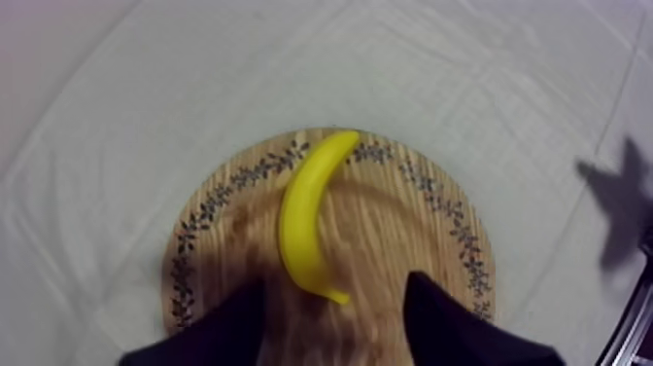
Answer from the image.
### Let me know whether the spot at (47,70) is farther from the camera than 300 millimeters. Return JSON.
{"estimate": true}

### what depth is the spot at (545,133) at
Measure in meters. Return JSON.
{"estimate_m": 0.365}

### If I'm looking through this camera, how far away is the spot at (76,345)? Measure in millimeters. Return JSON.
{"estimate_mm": 333}

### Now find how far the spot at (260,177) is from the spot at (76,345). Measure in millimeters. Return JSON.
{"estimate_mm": 295}

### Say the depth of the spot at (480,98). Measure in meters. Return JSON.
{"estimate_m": 0.373}

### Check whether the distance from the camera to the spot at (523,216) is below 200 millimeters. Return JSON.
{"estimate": false}

